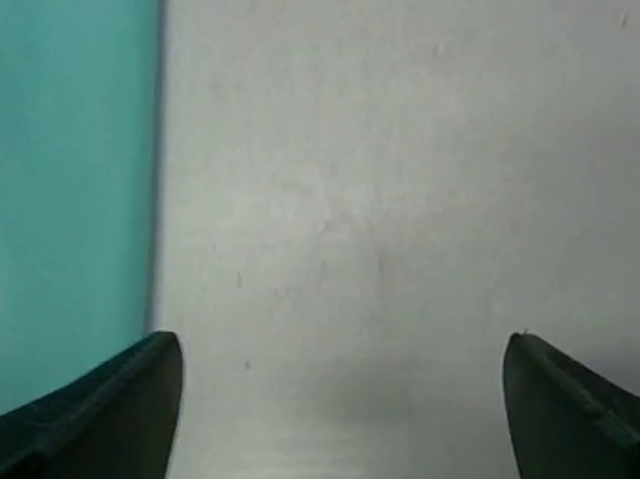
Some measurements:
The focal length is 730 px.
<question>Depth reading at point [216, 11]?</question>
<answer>23.4 centimeters.</answer>
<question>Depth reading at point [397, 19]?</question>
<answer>21.9 centimeters.</answer>
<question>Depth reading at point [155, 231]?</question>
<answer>23.5 centimeters.</answer>
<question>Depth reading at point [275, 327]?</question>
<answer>22.3 centimeters.</answer>
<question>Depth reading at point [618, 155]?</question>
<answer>20.1 centimeters.</answer>
